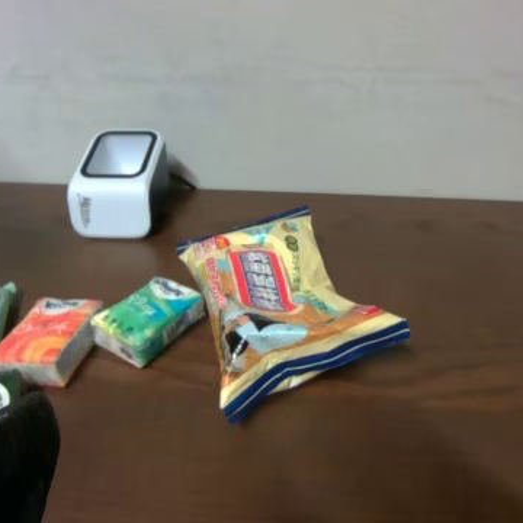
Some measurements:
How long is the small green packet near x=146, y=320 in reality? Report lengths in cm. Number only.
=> 7
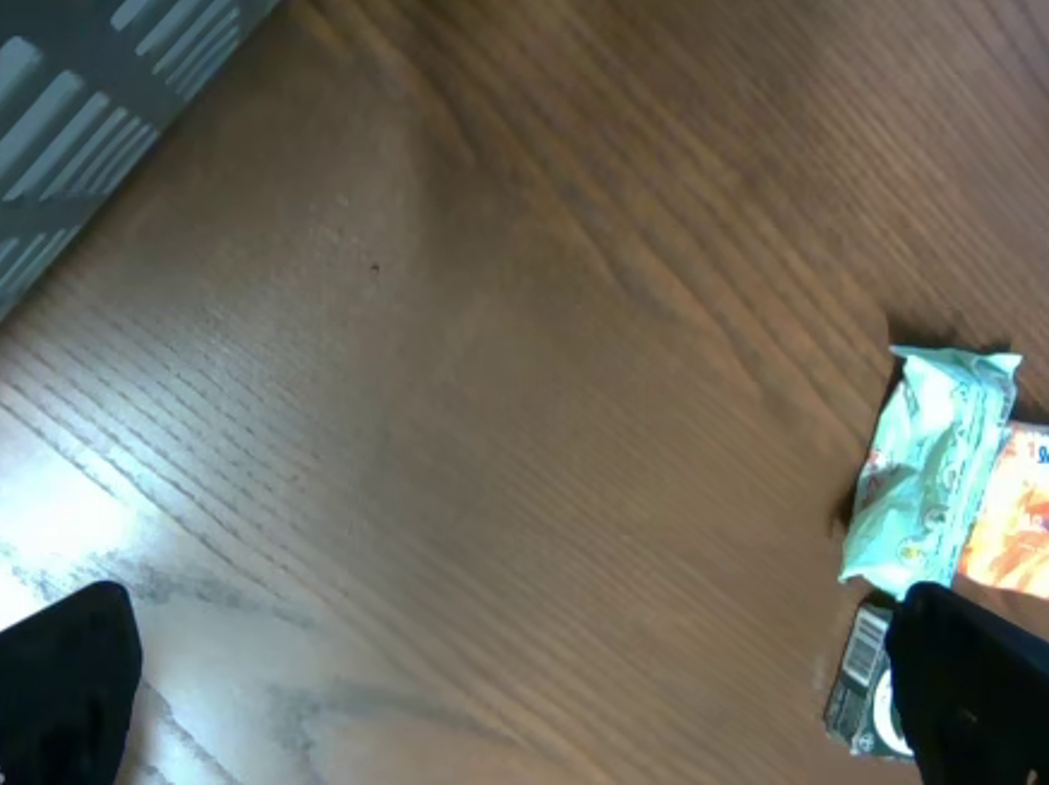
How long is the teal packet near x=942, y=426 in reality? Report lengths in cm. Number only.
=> 11
